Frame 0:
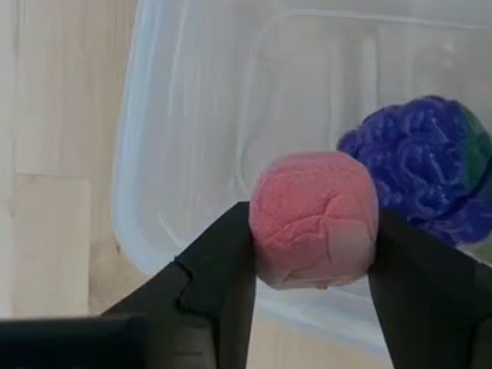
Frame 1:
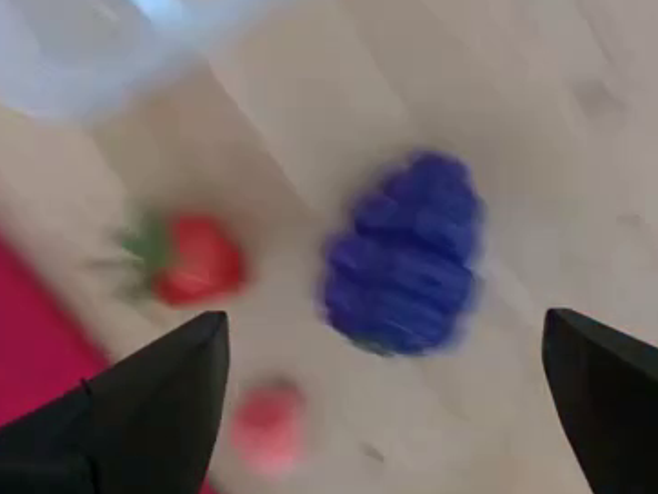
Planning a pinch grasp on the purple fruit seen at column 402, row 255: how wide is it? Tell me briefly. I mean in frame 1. 4.7 cm
